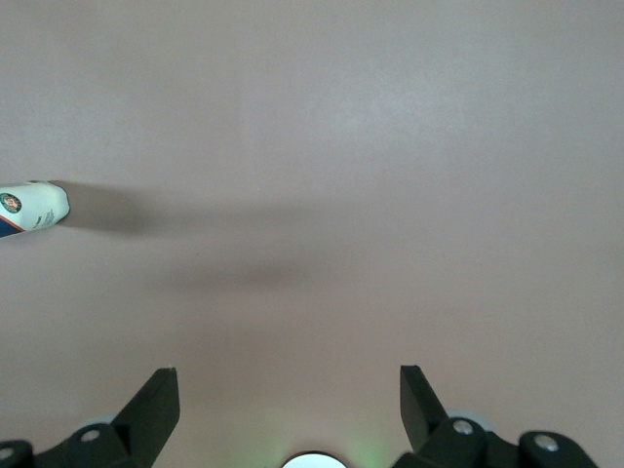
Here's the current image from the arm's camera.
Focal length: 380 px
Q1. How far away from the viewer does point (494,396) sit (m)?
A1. 0.667

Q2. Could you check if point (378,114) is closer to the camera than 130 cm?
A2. yes

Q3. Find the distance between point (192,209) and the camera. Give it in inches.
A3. 23.9

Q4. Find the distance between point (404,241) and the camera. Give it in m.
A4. 0.607

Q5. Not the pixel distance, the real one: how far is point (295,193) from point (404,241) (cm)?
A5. 18.9

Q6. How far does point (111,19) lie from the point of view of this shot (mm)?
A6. 545

